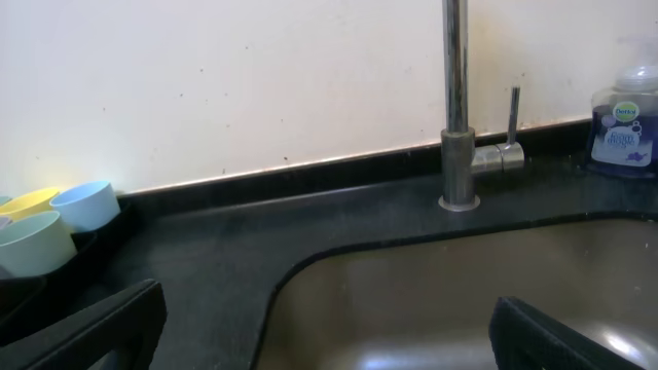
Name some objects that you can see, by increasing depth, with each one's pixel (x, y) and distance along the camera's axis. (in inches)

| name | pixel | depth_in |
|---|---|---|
| black tray | [28, 305] | 13.6 |
| light green cup | [40, 244] | 15.3 |
| metal faucet | [461, 159] | 15.5 |
| metal sink | [428, 305] | 16.2 |
| purple soap bottle | [623, 139] | 16.7 |
| light blue cup | [88, 207] | 18.4 |
| yellow cup | [25, 206] | 19.5 |

